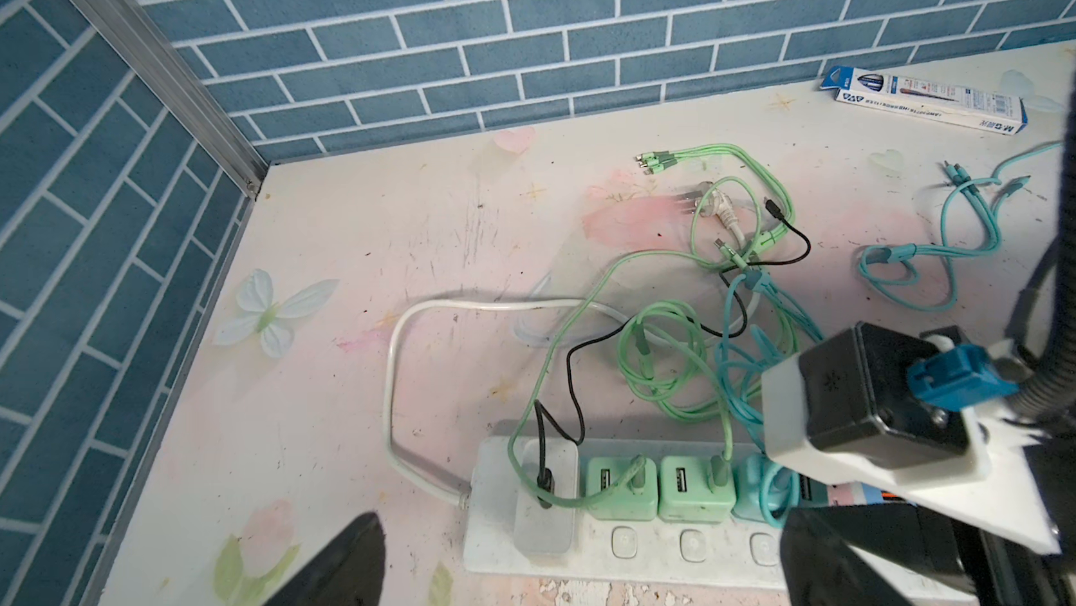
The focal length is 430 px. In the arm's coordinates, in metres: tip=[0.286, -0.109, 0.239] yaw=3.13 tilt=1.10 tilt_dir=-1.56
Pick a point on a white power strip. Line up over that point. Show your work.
White power strip: pixel (730, 543)
Where the gripper would land: (589, 592)
Error right in the picture ≈ 0.087 m
Error up in the picture ≈ 0.020 m
Picture right, in the arm's axes = (cos(yaw), sin(yaw)) = (cos(3.13), sin(3.13)) = (-1.000, 0.012)
Picture up, in the arm's axes = (-sin(yaw), cos(yaw)) = (-0.012, -1.000)
Move = error right × picture right + error up × picture up = 0.087 × (-1.000, 0.012) + 0.020 × (-0.012, -1.000) = (-0.087, -0.019) m
Target = tip + move = (0.286, -0.109) + (-0.087, -0.019) = (0.199, -0.128) m
Distance to move = √((-0.087)² + (-0.019)²) = 0.089 m
Already lined up (within 0.02 m)? 0.089 ≥ 0.02, so no
